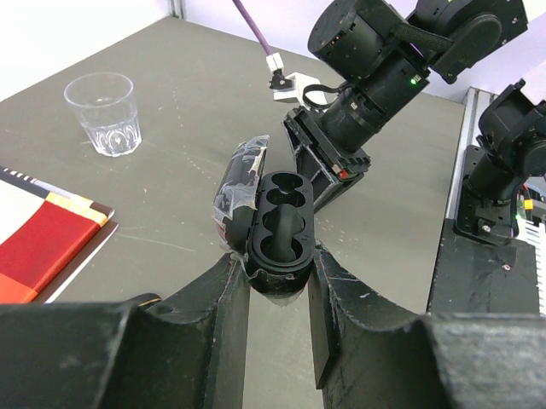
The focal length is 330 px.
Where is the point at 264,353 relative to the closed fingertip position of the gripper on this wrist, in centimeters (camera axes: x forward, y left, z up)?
(17.2, 1.3, -12.5)

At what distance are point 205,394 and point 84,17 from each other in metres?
0.783

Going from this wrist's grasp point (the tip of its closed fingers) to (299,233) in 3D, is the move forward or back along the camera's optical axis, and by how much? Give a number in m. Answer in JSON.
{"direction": "back", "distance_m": 0.026}

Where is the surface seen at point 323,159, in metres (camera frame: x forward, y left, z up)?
(0.367, -0.051, 0.050)

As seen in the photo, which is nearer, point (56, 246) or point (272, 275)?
point (272, 275)

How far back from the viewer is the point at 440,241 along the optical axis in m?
0.426

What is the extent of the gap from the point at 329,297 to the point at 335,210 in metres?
0.367

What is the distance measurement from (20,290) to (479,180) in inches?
22.31

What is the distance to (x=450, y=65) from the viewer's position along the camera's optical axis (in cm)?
28.7

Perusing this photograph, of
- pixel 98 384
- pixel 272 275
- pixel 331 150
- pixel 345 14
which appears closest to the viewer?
pixel 98 384

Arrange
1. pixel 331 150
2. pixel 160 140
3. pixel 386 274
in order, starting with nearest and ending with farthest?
pixel 331 150 < pixel 386 274 < pixel 160 140

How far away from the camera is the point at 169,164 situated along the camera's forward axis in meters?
0.477

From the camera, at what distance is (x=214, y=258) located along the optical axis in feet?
1.260

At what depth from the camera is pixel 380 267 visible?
1.292ft

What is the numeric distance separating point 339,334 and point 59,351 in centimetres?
4.5

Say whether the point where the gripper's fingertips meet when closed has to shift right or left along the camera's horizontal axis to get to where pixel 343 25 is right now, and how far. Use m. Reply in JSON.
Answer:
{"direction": "right", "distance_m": 0.054}

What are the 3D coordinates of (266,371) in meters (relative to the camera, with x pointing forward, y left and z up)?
(0.311, 0.010, -0.157)

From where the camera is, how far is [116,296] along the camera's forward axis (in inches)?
13.58

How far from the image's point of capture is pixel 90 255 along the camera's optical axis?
0.373 m

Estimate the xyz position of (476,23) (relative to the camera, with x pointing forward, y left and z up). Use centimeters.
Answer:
(26.0, -15.7, 14.3)

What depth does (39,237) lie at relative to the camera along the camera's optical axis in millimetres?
375

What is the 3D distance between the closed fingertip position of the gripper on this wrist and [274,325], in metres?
0.217

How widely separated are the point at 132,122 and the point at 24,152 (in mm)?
165

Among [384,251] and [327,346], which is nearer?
[327,346]

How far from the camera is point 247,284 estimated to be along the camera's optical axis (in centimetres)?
12.6

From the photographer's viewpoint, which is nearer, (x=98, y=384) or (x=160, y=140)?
(x=98, y=384)

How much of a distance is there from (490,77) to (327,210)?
0.497 metres
